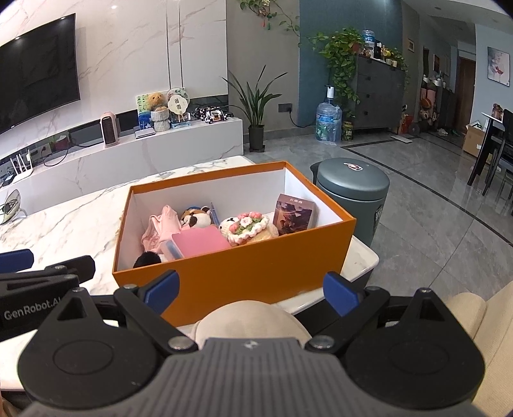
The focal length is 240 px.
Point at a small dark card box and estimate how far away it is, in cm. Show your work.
Position in the image: (294, 214)
Edge pixels: (274, 213), (313, 221)
Size in pixels = √((313 - 274)² + (221 - 213)²) = 40 px
True size ≈ 6.1 cm
Distance = focal length · true size / size in pixels = 240 · 6.1 / 40 = 36.6 cm
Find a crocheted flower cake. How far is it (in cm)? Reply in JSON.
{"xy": [249, 225], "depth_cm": 32.7}
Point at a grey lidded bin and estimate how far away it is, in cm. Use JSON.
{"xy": [353, 190], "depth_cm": 61.4}
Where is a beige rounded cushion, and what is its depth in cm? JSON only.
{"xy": [250, 321], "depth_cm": 21.3}
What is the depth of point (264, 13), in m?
1.518
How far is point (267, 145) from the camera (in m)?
2.053
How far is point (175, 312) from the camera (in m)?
0.263
